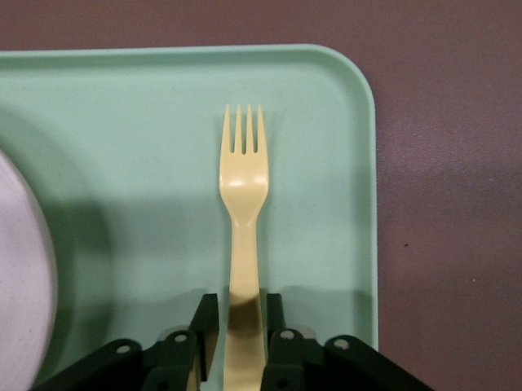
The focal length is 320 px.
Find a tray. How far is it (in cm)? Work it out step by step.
Pixel: (111, 132)
Edges: (185, 48), (192, 314)
Size in pixels = √((192 − 185)² + (314 − 48)²) = 266 px
True size ≈ 13.7 cm
Distance = focal length × true size / size in pixels = 320 × 13.7 / 266 = 16.5 cm
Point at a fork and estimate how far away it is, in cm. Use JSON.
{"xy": [243, 169], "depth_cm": 15.5}
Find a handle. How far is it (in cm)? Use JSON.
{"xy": [245, 341], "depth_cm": 15.1}
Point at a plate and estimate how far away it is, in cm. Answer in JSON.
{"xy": [28, 268], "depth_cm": 15.6}
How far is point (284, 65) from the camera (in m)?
0.165
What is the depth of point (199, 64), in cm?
16.6
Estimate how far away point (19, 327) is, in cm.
15.6
